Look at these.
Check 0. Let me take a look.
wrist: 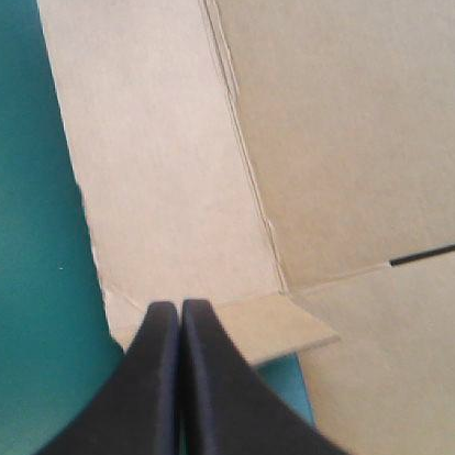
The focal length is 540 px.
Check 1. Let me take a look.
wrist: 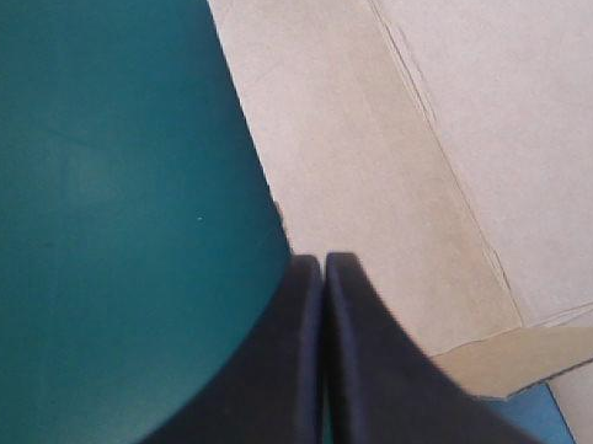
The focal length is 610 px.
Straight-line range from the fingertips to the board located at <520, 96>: 240 mm.
